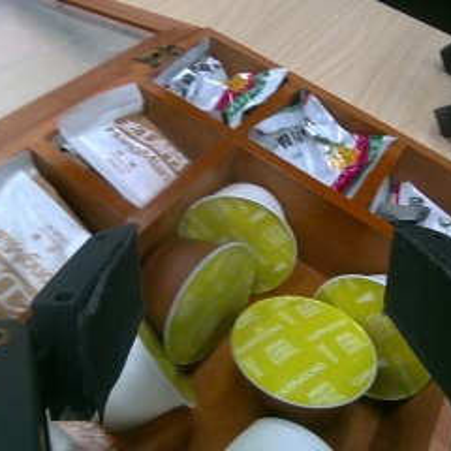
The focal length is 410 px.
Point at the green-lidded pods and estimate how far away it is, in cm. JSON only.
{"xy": [303, 348], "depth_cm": 15.0}
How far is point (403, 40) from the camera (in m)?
0.38
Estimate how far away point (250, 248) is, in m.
0.17
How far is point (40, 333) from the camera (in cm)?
6.6
